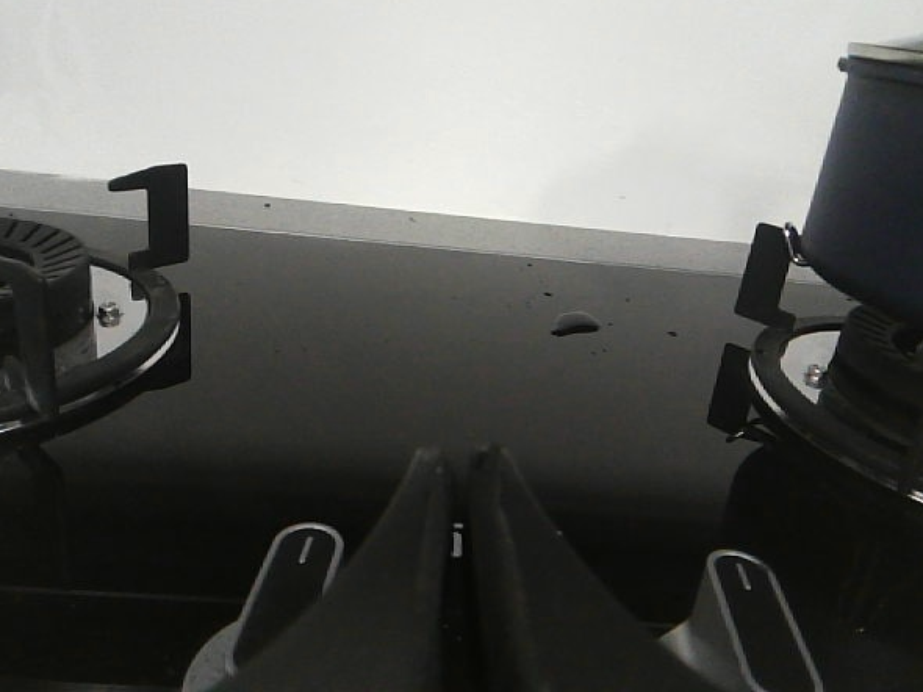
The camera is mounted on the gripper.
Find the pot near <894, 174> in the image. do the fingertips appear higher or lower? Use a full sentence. The fingertips are lower in the image.
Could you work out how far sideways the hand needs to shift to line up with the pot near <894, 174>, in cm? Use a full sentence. The lateral move that lines the hand up with the pot near <894, 174> is 15.6 cm to the right.
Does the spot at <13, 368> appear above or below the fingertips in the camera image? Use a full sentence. The spot at <13, 368> appears above the fingertips in the camera image.
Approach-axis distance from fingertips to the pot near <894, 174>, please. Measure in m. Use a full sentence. The along-axis distance from the fingertips to the pot near <894, 174> works out to 0.174 m.
